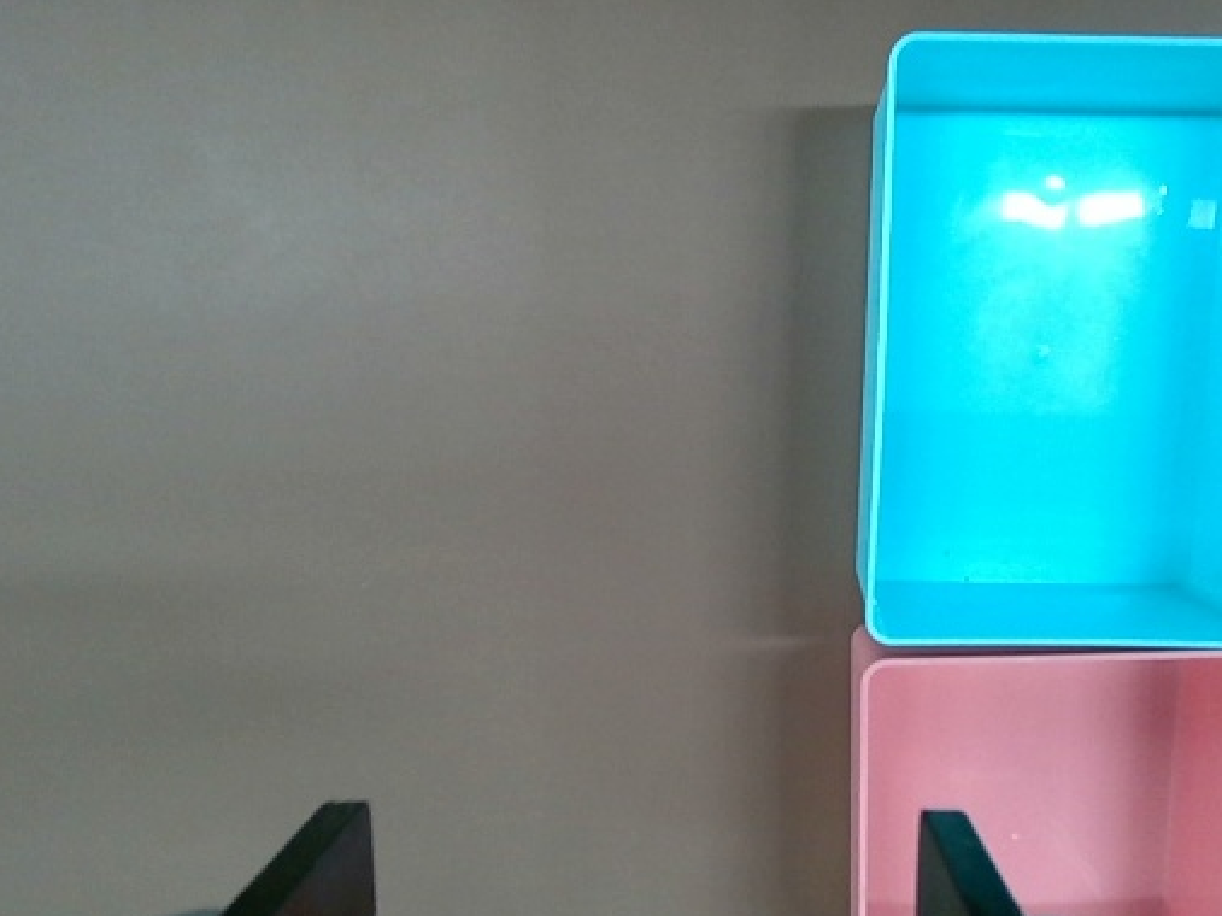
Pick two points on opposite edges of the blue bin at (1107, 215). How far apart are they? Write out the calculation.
True size ≈ 32.4 cm
Edge pixels: (1094, 645), (1119, 36)
Apparent size = sqrt((1119 - 1094)^2 + (645 - 36)^2) = 610 px
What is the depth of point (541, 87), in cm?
56.6
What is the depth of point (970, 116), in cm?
57.2
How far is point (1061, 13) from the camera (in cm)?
56.0
